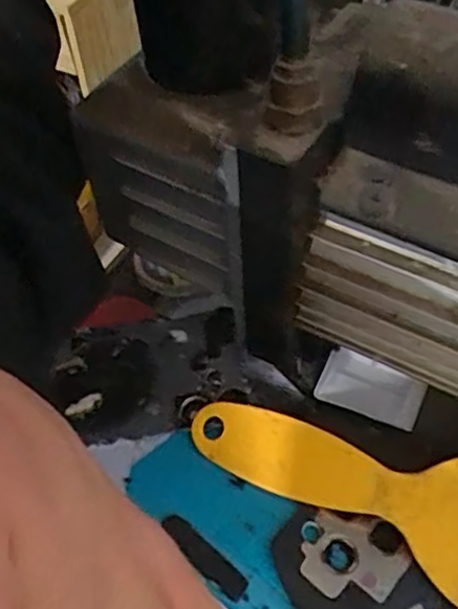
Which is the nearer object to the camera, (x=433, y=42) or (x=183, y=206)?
(x=433, y=42)

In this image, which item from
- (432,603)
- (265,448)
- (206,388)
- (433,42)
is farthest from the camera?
(206,388)

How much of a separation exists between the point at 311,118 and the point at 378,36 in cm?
3.3

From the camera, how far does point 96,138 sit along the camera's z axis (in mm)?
270

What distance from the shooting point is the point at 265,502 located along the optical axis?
0.942ft

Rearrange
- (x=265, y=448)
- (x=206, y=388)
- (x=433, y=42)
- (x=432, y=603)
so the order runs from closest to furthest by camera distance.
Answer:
1. (x=433, y=42)
2. (x=432, y=603)
3. (x=265, y=448)
4. (x=206, y=388)

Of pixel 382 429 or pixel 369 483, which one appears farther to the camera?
pixel 382 429

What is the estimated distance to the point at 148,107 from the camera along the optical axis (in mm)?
255

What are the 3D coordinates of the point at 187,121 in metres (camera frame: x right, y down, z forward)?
(-0.015, -0.066, 0.245)

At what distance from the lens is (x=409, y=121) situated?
0.21 metres

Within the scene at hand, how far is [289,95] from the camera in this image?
0.696 ft

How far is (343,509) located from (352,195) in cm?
12.7

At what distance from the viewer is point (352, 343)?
269 millimetres

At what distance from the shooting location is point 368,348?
0.27 m

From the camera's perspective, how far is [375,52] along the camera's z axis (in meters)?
0.21

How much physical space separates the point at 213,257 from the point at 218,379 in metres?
0.07

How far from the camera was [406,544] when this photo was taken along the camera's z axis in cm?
26.6

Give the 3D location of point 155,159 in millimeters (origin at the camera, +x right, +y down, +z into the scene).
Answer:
(-28, -55, 256)

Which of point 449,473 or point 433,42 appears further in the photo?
point 449,473

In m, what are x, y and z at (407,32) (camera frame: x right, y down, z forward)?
(0.055, -0.083, 0.203)

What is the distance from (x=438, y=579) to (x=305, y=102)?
0.18m

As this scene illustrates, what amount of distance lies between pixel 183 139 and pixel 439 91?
0.302 feet

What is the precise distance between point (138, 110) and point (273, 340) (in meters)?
0.12
